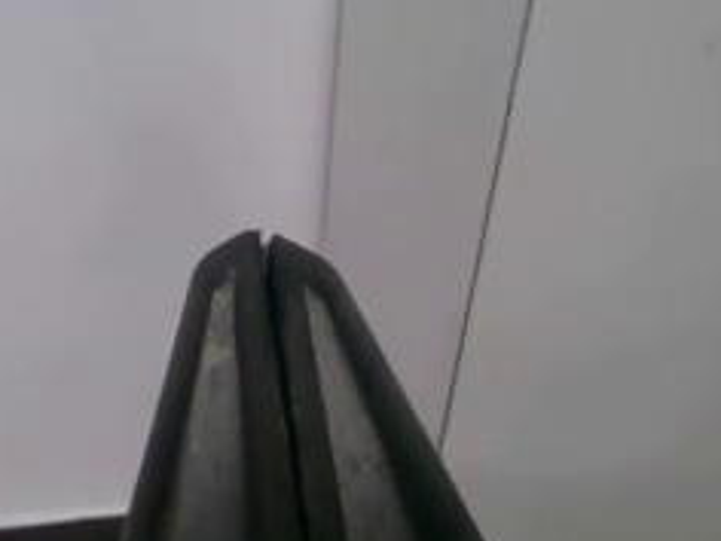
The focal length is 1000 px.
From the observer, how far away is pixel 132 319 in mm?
686

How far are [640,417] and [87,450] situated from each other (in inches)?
16.80

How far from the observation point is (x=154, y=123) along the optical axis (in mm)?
602

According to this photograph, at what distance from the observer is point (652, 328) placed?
476mm

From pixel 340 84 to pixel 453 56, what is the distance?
18.8cm

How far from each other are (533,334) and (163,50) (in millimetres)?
276

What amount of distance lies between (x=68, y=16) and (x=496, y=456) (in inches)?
13.17

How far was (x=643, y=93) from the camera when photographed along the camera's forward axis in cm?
39.0

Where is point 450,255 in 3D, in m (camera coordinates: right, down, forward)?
(0.037, -0.006, 0.447)

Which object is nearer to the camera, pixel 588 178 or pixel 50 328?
pixel 588 178

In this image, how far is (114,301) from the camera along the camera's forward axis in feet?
2.208

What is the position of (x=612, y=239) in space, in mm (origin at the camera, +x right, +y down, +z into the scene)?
(100, -12, 433)

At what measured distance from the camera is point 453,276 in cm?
44.5

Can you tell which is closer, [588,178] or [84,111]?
[588,178]

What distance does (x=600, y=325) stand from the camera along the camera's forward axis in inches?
18.31

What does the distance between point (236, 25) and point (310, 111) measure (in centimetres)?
7.4

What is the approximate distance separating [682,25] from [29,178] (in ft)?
1.281

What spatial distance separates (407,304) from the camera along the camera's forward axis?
0.513m

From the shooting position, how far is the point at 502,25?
36.9 centimetres

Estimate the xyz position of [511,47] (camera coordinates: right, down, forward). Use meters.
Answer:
(0.050, -0.077, 0.363)
